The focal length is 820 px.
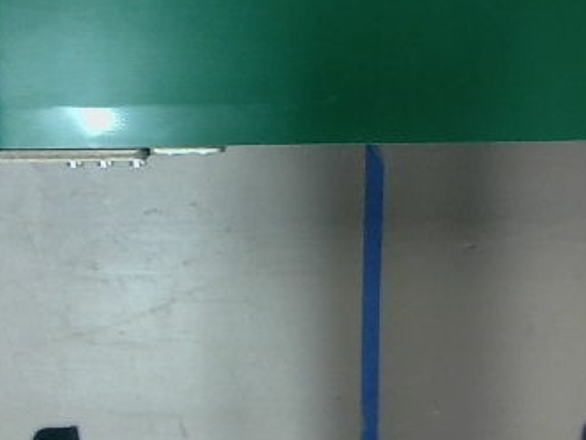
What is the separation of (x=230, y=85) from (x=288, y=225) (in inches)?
4.34

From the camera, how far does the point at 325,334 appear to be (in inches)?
18.03

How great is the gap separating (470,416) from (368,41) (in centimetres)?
23.1

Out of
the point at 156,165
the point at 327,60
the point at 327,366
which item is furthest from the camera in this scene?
the point at 327,366

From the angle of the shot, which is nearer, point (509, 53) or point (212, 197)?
point (509, 53)

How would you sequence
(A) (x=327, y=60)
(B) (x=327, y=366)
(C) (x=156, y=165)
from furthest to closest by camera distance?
1. (B) (x=327, y=366)
2. (C) (x=156, y=165)
3. (A) (x=327, y=60)

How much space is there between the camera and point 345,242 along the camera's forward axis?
44.5 centimetres

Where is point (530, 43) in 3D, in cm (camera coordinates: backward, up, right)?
(-35.2, 7.6, 10.3)

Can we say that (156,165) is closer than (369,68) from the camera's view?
No

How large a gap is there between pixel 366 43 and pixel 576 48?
0.091 m

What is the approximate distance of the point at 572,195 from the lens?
0.440m

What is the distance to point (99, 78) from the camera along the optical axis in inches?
13.86

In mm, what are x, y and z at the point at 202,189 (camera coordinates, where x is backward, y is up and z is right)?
(-436, 16, -49)

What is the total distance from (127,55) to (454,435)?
0.917 ft

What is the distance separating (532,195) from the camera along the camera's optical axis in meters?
0.440

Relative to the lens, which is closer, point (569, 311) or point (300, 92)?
point (300, 92)

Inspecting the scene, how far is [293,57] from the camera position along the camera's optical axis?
0.351 meters

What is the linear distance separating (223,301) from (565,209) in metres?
0.191

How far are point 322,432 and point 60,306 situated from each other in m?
0.161

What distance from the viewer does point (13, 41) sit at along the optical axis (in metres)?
0.346

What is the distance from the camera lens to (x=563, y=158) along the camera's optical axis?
0.435 meters

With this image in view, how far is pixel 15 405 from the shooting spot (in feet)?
1.525

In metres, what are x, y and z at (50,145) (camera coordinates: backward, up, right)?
(-0.357, 0.033, -0.107)
